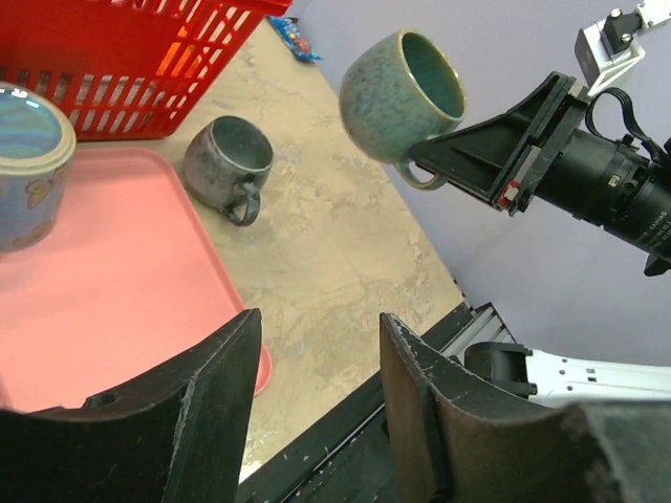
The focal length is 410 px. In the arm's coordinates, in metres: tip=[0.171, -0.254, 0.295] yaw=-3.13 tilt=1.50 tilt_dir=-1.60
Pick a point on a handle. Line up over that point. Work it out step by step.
Handle: at (253, 206)
Where the gripper would land: (133, 455)
Offset right in the picture: about 0.038 m
Offset up in the picture: about 0.240 m
Picture right, in the arm's axes = (cos(yaw), sin(yaw)) = (cos(-3.13), sin(-3.13)) = (-1.000, -0.012)
Picture up, in the arm's axes = (-sin(yaw), cos(yaw)) = (0.012, -1.000)
Move = offset right * picture right + offset up * picture up = 0.038 * (-1.000, -0.012) + 0.240 * (0.012, -1.000) = (-0.035, -0.240) m
New position = tip + move = (0.171, -0.254) + (-0.035, -0.240) = (0.136, -0.494) m
Length of the move = sqrt((-0.035)^2 + (-0.240)^2) = 0.243 m
Lined up before moving (within 0.02 m)? 0.243 >= 0.02, so no
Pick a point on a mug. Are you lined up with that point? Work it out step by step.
Mug: at (402, 99)
Where the gripper would land: (133, 455)
Offset right in the picture: about 0.073 m
Offset up in the picture: about 0.219 m
Picture right, in the arm's axes = (cos(yaw), sin(yaw)) = (cos(-3.13), sin(-3.13)) = (-1.000, -0.012)
Picture up, in the arm's axes = (-sin(yaw), cos(yaw)) = (0.012, -1.000)
Move = offset right * picture right + offset up * picture up = 0.073 * (-1.000, -0.012) + 0.219 * (0.012, -1.000) = (-0.070, -0.220) m
New position = tip + move = (0.171, -0.254) + (-0.070, -0.220) = (0.101, -0.474) m
Length of the move = sqrt((-0.070)^2 + (-0.220)^2) = 0.231 m
Lined up (within 0.02 m)? 0.231 >= 0.02, so no
